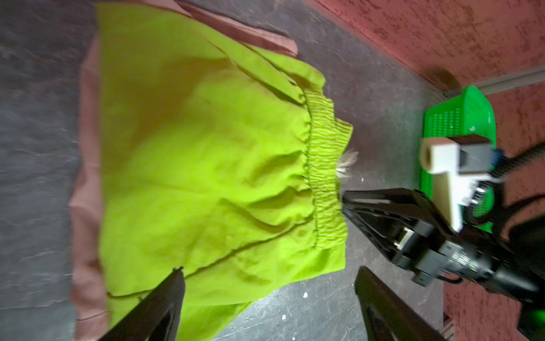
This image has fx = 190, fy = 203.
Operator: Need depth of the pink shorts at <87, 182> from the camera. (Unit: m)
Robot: 0.166 m
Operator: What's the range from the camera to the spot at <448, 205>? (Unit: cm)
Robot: 20.6 cm
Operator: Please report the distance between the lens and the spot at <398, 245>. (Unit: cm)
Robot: 21.7 cm
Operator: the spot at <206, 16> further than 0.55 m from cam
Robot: no
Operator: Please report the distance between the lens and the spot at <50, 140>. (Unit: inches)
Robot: 6.9 in
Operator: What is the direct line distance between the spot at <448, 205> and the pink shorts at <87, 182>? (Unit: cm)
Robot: 35.4 cm
